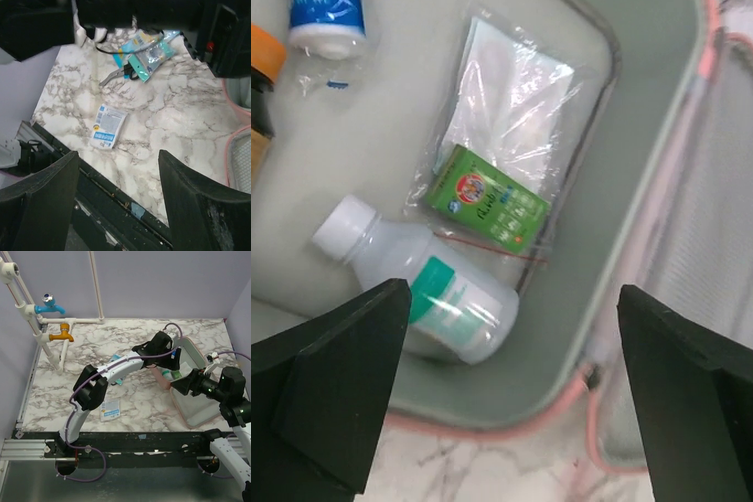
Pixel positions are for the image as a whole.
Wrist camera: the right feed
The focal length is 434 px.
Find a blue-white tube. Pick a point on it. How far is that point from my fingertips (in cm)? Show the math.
Where the fingertips would meet: pixel (508, 297), depth: about 14.9 cm
Blue-white tube: pixel (326, 11), depth: about 18.2 cm
Forward = object depth - fingertip depth = 18.2 - 14.9 = 3.3 cm
Right of the fingertips: about -7.9 cm
Down from the fingertips: about -11.7 cm
Distance = sqrt(forward^2 + right^2 + down^2) = sqrt(3.3^2 + (-7.9)^2 + (-11.7)^2) = 14.5 cm
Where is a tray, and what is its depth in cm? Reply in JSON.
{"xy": [613, 193], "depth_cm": 22.8}
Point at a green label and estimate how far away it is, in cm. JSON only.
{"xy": [489, 199], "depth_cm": 22.5}
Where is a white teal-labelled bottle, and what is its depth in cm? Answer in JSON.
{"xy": [420, 292], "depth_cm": 19.6}
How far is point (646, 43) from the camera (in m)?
0.256
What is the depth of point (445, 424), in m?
0.172
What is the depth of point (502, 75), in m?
0.241
